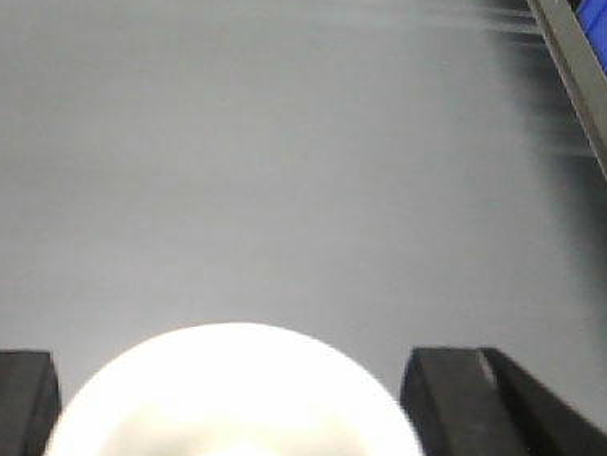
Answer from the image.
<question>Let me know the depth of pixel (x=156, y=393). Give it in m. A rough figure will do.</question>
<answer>0.1 m from the camera.</answer>
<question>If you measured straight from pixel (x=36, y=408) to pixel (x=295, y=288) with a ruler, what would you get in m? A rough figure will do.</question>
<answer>The distance is about 1.5 m.</answer>
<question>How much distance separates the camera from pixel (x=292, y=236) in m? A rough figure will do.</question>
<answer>1.6 m, roughly.</answer>
